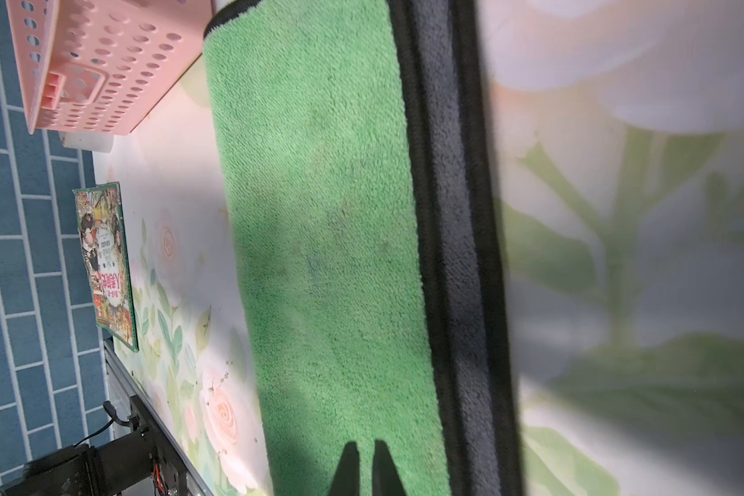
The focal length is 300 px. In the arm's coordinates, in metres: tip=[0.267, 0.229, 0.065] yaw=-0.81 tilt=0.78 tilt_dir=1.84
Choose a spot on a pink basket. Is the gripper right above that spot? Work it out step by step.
Pink basket: pixel (102, 55)
Spot straight below the gripper: (433, 390)
Offset right in the image ≈ -0.225 m
Offset up in the image ≈ 0.178 m
Image right, in the arm's axes = (cos(yaw), sin(yaw)) = (cos(-0.81), sin(-0.81)) = (0.689, -0.724)
Image up, in the arm's axes = (-sin(yaw), cos(yaw)) = (0.724, 0.689)
Move = offset right × image right + offset up × image up = -0.225 × (0.689, -0.724) + 0.178 × (0.724, 0.689) = (-0.026, 0.286) m
Goal = tip + move = (0.267, 0.229) + (-0.026, 0.286) = (0.241, 0.515) m
Distance to move = √((-0.026)² + 0.286²) = 0.287 m
Lined up (within 0.02 m)? 0.287 ≥ 0.02, so no
